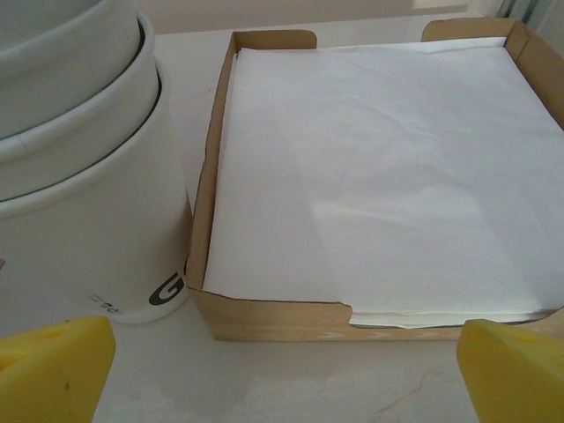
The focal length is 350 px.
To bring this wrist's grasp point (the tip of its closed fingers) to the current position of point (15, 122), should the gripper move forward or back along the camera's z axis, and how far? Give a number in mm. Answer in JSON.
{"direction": "back", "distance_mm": 22}

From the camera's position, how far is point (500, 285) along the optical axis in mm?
142

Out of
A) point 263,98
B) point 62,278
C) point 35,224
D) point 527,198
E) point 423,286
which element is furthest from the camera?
point 263,98

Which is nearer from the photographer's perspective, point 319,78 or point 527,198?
point 527,198

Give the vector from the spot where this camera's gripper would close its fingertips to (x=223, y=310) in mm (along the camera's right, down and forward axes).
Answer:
(-23, 5, 41)

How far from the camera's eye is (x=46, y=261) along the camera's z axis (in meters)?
0.109

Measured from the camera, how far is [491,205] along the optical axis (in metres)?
0.162

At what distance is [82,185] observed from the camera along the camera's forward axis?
0.297 ft

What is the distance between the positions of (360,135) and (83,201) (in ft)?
0.470

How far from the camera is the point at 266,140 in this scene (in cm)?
18.7

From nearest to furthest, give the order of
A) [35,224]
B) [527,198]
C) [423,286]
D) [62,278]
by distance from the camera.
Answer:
[35,224] → [62,278] → [423,286] → [527,198]

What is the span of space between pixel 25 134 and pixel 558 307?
7.36 inches

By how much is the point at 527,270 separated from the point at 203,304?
13.3 centimetres

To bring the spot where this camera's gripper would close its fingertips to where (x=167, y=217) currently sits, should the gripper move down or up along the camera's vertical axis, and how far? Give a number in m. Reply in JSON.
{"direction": "up", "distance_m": 0.031}

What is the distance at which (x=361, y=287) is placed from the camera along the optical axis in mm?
140

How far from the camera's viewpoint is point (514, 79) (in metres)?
0.228

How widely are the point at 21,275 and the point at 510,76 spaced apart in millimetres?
330

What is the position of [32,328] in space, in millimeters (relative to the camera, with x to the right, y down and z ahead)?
(-128, 60, 177)

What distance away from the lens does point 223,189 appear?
165 millimetres

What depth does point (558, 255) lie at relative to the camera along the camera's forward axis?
0.479 feet

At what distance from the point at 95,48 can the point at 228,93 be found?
5.60 inches

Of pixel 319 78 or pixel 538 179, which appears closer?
pixel 538 179

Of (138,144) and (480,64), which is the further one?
(480,64)

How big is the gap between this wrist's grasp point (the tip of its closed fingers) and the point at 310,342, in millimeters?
80

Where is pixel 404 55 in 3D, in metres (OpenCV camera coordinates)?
(0.089, -0.112, 0.247)

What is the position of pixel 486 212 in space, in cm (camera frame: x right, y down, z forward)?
(9.6, 0.1, 16.0)

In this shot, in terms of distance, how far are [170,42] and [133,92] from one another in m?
0.323
